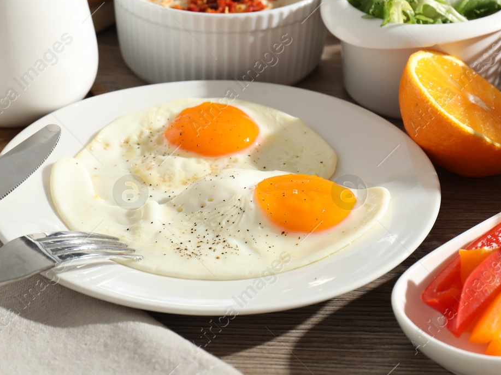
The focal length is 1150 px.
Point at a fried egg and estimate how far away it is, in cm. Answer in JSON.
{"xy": [227, 222], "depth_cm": 60.7}
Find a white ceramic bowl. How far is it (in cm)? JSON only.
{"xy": [221, 34], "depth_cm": 72.7}
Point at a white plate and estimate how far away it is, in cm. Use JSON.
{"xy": [279, 290], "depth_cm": 56.9}
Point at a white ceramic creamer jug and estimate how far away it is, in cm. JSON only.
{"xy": [6, 28], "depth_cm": 66.2}
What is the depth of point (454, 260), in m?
0.577
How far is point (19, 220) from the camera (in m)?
0.605
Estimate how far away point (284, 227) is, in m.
0.603
